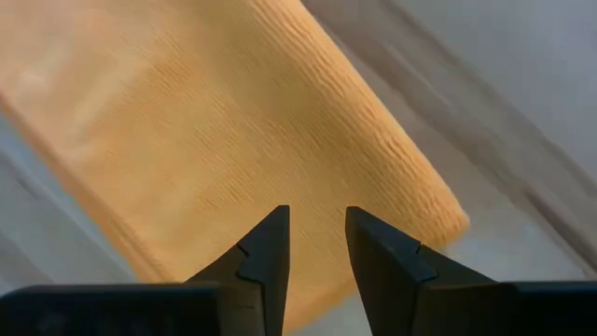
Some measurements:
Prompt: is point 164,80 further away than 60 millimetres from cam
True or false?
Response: True

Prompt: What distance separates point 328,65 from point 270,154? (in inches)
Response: About 2 inches, straight-line.

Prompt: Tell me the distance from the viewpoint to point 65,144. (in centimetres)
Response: 15 centimetres.

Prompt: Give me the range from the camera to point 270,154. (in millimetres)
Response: The camera is 133 millimetres from point 270,154.

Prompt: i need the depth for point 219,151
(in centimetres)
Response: The depth is 14 centimetres.

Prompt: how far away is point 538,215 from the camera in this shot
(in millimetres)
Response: About 121 millimetres from the camera.

